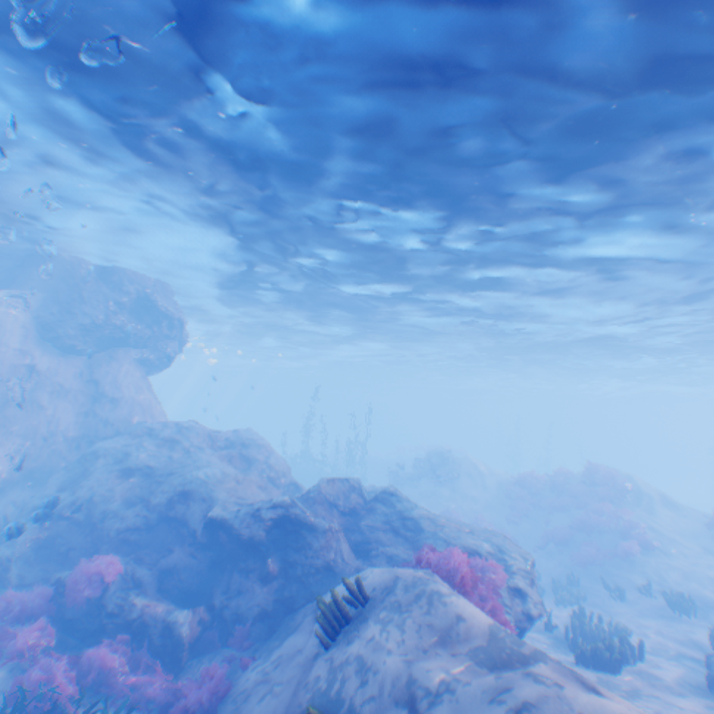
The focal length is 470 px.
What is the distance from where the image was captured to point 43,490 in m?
16.8

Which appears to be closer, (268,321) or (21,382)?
(21,382)

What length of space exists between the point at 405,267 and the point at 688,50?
13.0 meters

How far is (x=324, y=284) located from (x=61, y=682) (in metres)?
17.8

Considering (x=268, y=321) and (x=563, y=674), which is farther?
(x=268, y=321)

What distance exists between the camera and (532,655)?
7.00 m

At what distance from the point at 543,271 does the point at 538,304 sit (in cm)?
529

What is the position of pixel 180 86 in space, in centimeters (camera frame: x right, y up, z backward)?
(-368, 569, -983)

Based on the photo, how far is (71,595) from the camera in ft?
38.7

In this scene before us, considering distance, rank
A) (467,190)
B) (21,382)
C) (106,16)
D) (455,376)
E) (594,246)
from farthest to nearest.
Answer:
(455,376), (21,382), (594,246), (467,190), (106,16)

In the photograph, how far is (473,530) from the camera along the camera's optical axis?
14.7 m

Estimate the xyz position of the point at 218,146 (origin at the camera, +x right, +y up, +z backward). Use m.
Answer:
(-3.51, 5.40, -11.99)

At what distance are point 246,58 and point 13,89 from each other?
18.6 feet

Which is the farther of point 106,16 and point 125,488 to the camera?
point 125,488

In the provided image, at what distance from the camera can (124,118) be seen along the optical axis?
11155 mm

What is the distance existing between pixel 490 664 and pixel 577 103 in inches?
400

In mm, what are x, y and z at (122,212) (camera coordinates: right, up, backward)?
(-8236, 5132, -16781)

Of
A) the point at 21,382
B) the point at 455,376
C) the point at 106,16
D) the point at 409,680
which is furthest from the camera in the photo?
the point at 455,376

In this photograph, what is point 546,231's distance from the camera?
15.4 metres

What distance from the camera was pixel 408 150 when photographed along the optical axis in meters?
11.4

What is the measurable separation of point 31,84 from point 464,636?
13.7m

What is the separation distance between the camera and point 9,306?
20.9 metres

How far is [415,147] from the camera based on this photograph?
11269mm
